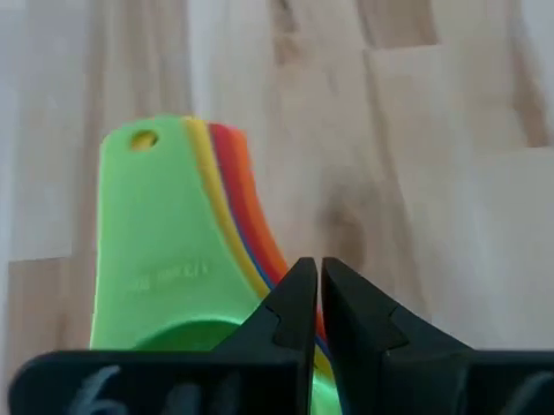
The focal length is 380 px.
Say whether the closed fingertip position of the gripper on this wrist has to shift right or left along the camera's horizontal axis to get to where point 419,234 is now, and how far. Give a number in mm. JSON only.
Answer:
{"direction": "right", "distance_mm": 54}

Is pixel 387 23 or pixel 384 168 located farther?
pixel 387 23

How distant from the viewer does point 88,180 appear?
0.593ft

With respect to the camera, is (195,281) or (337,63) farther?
(337,63)

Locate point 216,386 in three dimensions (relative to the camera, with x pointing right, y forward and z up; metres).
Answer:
(-0.006, 0.035, -0.017)

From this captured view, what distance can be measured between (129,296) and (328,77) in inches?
5.74

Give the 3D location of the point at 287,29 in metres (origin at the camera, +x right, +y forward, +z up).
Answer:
(0.006, 0.202, 0.096)

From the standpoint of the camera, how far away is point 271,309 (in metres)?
0.072

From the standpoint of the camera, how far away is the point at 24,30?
0.202 m

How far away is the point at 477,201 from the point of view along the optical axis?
0.177 meters

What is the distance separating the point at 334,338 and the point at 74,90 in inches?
7.17

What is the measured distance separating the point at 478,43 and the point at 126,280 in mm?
209

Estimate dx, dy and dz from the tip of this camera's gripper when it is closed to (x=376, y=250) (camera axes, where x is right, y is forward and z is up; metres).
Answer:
(0.033, 0.062, 0.000)

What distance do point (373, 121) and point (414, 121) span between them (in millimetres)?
21

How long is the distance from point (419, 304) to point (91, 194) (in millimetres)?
161

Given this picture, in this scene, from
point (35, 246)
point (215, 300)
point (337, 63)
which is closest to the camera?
point (215, 300)

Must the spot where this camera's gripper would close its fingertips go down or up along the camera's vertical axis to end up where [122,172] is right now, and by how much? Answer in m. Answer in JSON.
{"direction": "up", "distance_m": 0.031}

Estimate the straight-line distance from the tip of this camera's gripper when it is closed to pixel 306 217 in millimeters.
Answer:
68

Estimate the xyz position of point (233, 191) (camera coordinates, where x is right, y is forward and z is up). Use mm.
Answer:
(-14, 120, 5)

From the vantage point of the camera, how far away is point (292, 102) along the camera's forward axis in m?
0.191

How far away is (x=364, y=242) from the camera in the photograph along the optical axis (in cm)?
17.2

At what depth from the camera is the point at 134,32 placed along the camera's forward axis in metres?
0.201

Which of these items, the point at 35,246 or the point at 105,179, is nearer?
the point at 105,179

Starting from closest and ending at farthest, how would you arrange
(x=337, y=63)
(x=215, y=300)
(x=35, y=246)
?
(x=215, y=300) < (x=35, y=246) < (x=337, y=63)

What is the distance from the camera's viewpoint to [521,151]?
18.3 centimetres

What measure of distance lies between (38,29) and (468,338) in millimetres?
265

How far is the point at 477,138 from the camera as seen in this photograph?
18.5cm
